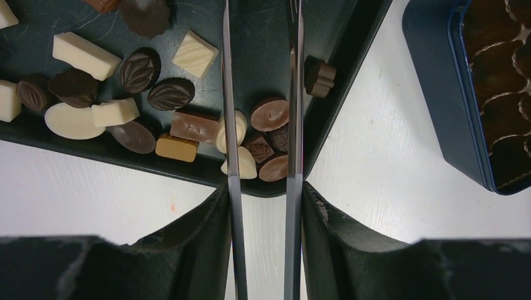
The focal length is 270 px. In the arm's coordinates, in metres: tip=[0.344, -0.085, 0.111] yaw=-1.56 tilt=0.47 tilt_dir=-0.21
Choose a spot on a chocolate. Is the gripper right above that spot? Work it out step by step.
Chocolate: pixel (141, 67)
Going straight down, the gripper lands at: (255, 132)
Offset right in the image ≈ -0.080 m
Offset up in the image ≈ 0.055 m
Image right, in the arm's axes = (cos(yaw), sin(yaw)) = (cos(-1.56), sin(-1.56)) = (0.011, -1.000)
Image up, in the arm's axes = (-sin(yaw), cos(yaw)) = (1.000, 0.011)
Move = offset right * image right + offset up * image up = -0.080 * (0.011, -1.000) + 0.055 * (1.000, 0.011) = (0.054, 0.081) m
Goal = tip + move = (0.344, -0.085) + (0.054, 0.081) = (0.398, -0.004) m
Length of the move = sqrt(0.054^2 + 0.081^2) = 0.097 m
Lined up (within 0.02 m)? 0.097 >= 0.02, so no
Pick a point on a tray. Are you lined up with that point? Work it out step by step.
Tray: pixel (344, 21)
Going straight down, the gripper lands at: (255, 132)
Offset right in the image ≈ 0.072 m
Offset up in the image ≈ 0.084 m
Image right, in the arm's axes = (cos(yaw), sin(yaw)) = (cos(-1.56), sin(-1.56)) = (0.011, -1.000)
Image up, in the arm's axes = (-sin(yaw), cos(yaw)) = (1.000, 0.011)
Move = offset right * image right + offset up * image up = 0.072 * (0.011, -1.000) + 0.084 * (1.000, 0.011) = (0.085, -0.071) m
Goal = tip + move = (0.344, -0.085) + (0.085, -0.071) = (0.429, -0.156) m
Length of the move = sqrt(0.085^2 + (-0.071)^2) = 0.111 m
Lined up (within 0.02 m)? 0.111 >= 0.02, so no
